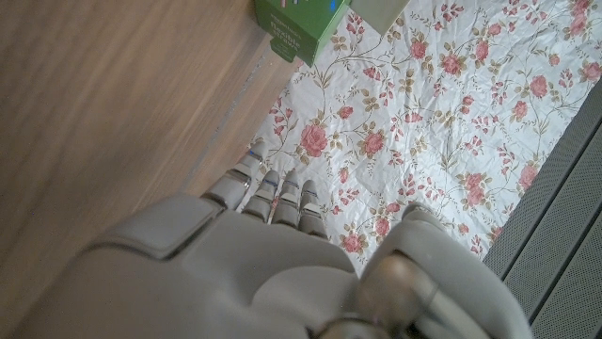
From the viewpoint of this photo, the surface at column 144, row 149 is 19 cm away.
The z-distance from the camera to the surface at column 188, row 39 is 16 cm.
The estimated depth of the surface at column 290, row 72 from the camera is 52 cm.
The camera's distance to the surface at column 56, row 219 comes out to 14 cm.
